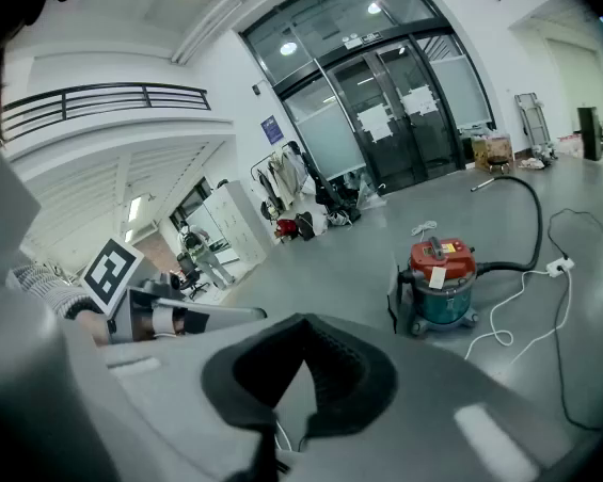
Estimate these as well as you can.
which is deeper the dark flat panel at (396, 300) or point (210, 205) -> Point (210, 205).
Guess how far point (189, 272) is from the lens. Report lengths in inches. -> 142.0 in.
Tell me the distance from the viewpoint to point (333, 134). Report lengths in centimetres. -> 253.5 cm.
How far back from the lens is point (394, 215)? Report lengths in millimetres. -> 1887 mm.
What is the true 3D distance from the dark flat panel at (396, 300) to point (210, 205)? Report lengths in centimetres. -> 373.1 cm.
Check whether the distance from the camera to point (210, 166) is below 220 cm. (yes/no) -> No.
